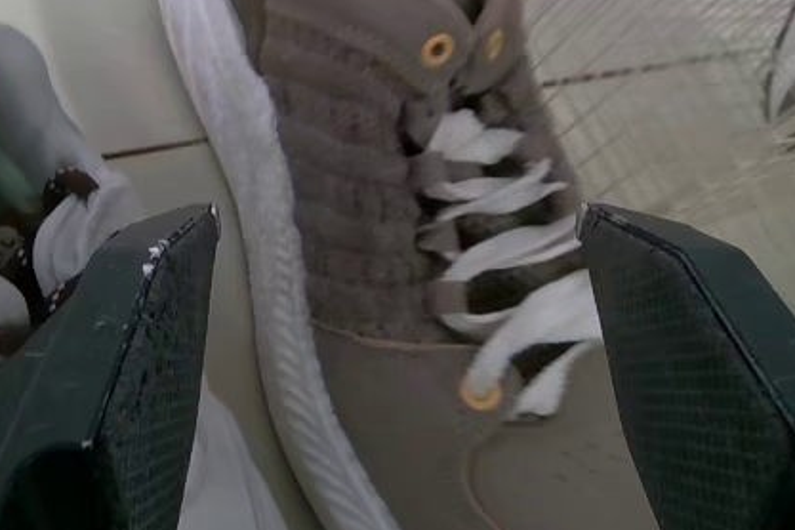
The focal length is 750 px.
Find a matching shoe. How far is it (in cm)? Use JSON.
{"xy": [340, 0], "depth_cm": 17.6}
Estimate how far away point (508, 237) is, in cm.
18.0
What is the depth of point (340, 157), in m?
0.18
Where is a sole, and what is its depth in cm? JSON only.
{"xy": [229, 96], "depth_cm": 20.1}
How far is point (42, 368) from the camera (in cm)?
6.4
